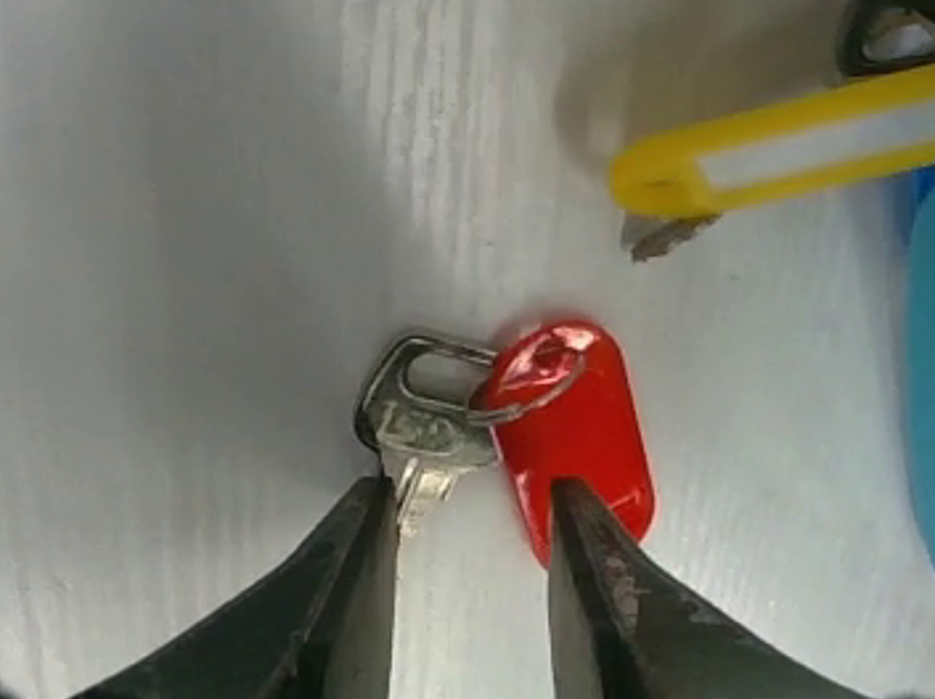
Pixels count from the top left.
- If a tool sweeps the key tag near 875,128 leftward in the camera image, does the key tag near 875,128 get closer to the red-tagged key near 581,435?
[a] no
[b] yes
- b
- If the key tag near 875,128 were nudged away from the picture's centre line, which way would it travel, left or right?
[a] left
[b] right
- b
